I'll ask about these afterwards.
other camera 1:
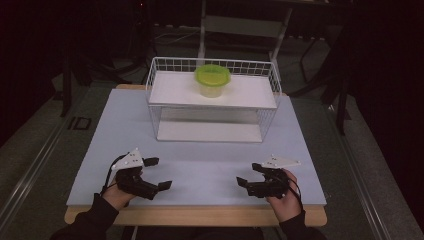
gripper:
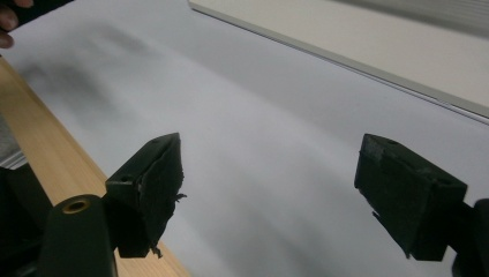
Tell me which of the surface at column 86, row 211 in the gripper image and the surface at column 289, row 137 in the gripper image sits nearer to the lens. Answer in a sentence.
The surface at column 86, row 211 in the gripper image is in front.
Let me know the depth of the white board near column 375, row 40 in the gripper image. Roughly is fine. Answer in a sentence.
I'd say 25cm.
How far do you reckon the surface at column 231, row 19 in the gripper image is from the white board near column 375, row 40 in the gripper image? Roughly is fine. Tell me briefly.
Approximately 17cm.
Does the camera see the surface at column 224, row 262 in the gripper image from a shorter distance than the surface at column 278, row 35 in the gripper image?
yes
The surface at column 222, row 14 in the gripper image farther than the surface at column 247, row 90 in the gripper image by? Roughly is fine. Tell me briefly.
Just about 7cm.
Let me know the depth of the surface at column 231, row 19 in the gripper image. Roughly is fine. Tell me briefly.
32cm, roughly.
